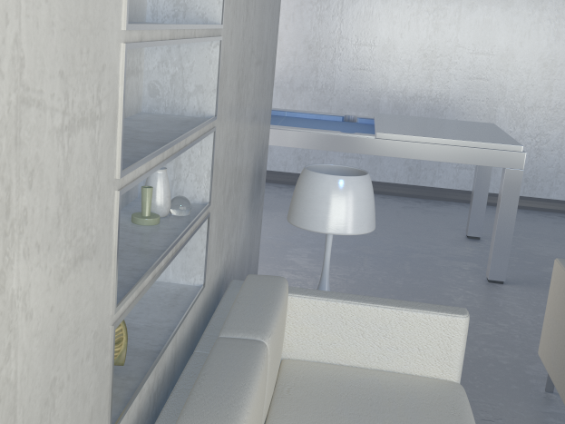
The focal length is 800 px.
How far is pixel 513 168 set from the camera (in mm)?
4893

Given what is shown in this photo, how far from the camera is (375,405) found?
2427 millimetres

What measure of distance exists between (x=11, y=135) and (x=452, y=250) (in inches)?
199

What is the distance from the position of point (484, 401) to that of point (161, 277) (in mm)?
1682

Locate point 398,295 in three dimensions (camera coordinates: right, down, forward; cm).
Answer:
(66, 48, 466)

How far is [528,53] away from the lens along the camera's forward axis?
7042mm

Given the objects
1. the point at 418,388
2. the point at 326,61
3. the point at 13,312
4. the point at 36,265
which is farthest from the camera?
the point at 326,61

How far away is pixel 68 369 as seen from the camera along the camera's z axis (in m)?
1.22

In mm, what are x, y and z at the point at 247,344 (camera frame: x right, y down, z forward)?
(-92, 343, 2083)

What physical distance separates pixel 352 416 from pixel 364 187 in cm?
100

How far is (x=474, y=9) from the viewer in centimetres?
701

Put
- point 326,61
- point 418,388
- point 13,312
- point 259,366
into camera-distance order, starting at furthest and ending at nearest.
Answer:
point 326,61
point 418,388
point 259,366
point 13,312

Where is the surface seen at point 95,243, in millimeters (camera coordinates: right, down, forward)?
(-304, 52, 1290)

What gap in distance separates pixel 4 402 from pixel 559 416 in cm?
285

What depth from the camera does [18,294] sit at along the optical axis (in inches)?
39.1

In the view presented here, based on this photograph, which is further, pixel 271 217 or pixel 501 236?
pixel 271 217

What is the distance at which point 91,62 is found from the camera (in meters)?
1.17

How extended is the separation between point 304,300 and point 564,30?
5.18 meters

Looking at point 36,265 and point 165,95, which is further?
point 165,95

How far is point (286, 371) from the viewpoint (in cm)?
261

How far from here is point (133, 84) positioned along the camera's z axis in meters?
2.18

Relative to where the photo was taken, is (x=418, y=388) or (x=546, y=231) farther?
(x=546, y=231)

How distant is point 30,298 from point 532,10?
262 inches
